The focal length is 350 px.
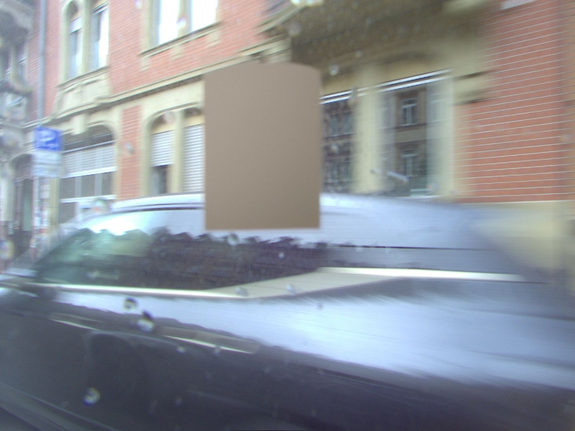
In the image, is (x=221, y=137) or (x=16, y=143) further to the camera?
(x=16, y=143)

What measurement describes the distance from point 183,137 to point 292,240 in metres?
6.43

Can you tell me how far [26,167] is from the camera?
1103 centimetres

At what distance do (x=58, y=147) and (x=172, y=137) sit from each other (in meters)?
2.21

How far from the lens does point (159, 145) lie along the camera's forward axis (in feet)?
25.7

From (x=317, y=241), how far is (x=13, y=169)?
526 inches

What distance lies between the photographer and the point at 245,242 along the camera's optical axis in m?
1.66

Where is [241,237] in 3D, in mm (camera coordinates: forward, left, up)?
(1676, 222, -101)

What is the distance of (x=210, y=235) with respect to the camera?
1770 millimetres

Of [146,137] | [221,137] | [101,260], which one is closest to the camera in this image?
[101,260]

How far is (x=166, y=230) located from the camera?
1.96m

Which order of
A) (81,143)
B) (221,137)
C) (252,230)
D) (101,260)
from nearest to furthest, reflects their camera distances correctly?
1. (252,230)
2. (101,260)
3. (221,137)
4. (81,143)

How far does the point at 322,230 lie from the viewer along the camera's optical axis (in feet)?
5.01

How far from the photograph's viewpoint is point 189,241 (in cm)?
171

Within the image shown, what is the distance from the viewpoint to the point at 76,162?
9698 mm

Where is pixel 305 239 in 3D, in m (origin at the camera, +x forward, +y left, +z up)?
(1.55, -0.07, -0.10)

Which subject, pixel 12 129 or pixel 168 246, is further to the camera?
pixel 12 129

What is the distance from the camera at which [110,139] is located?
9.48m

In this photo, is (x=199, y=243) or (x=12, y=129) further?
(x=12, y=129)

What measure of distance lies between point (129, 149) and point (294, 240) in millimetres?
7675

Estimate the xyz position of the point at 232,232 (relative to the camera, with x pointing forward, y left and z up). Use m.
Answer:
(1.75, 0.28, -0.08)

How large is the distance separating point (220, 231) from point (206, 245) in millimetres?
140

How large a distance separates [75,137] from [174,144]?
430 centimetres
